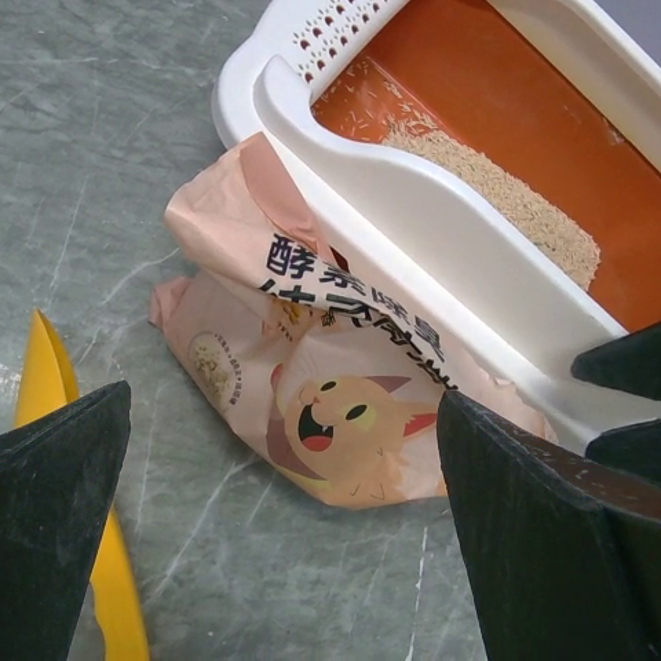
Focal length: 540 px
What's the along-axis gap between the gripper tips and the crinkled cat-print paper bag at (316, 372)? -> Around 0.086 meters forward.
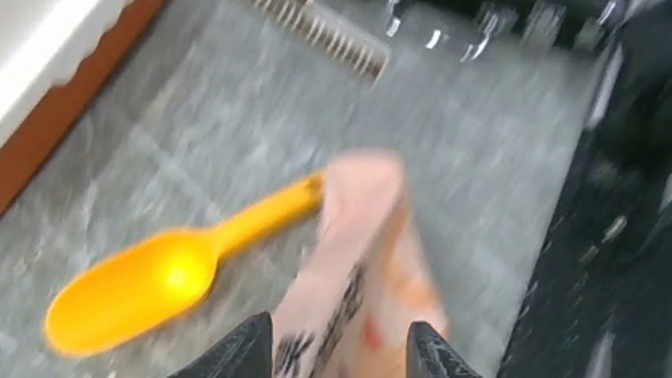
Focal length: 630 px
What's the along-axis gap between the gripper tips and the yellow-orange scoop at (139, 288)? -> Around 0.184 meters forward.
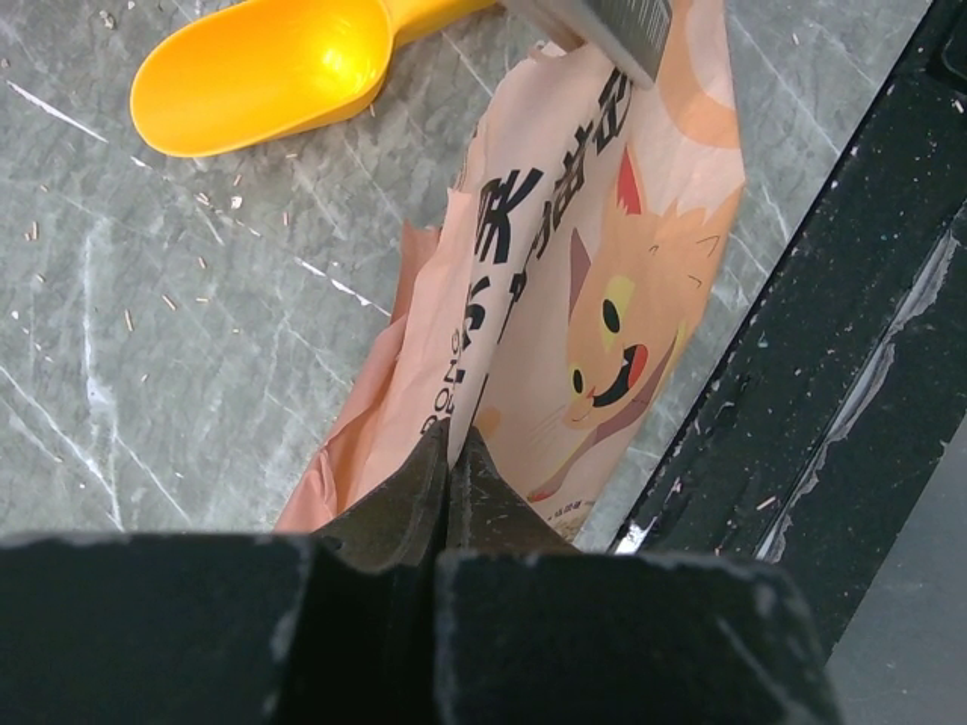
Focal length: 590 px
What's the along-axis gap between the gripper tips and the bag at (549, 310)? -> Around 0.036 meters forward.
